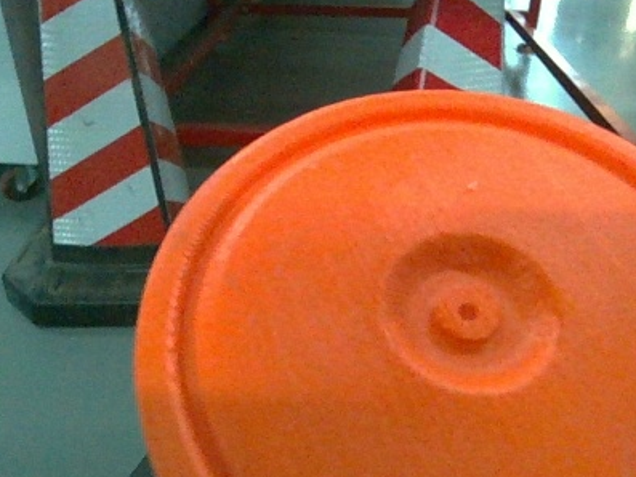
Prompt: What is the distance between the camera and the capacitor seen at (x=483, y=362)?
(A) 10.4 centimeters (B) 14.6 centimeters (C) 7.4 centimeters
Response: C

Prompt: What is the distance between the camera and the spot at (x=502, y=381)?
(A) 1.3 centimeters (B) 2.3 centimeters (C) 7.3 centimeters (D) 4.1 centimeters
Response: C

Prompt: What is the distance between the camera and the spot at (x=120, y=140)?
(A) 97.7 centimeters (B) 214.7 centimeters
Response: A

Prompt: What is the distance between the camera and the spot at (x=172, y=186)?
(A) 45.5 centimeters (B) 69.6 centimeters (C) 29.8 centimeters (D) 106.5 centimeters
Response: D

